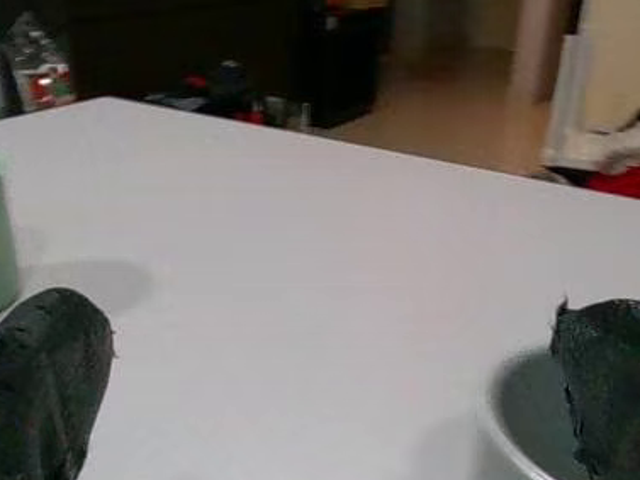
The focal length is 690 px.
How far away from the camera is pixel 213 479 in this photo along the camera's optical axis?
0.893 ft

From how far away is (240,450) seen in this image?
11.36 inches

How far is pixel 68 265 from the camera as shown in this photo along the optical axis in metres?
0.444

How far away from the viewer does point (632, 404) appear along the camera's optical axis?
0.265 ft

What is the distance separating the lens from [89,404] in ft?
0.295

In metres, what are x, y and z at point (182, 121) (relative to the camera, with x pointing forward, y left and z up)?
(0.800, 0.160, 0.137)

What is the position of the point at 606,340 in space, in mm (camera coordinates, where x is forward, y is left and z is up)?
(86, -35, -12)

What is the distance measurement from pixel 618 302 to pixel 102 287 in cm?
36.9

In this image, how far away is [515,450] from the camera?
0.176 meters

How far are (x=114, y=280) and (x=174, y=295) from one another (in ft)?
0.148

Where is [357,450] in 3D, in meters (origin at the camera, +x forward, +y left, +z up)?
(0.290, -0.016, -0.090)

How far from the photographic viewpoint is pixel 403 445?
0.292 m

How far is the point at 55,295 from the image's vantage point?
3.53 inches

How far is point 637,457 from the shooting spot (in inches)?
3.16
